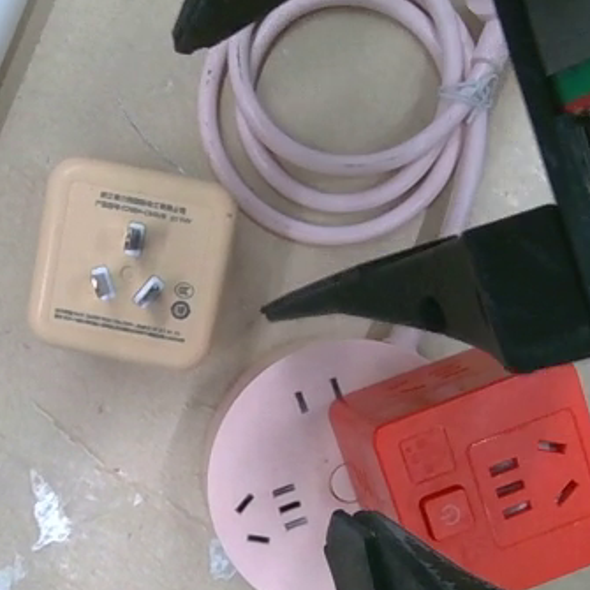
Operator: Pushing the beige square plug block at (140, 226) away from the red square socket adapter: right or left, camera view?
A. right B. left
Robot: B.
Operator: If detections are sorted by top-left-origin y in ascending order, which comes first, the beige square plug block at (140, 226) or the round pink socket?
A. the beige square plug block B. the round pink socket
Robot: A.
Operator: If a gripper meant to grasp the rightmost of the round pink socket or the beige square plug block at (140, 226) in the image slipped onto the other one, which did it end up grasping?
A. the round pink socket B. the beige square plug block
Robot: B.
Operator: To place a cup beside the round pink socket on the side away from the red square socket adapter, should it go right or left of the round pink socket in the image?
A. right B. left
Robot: B.
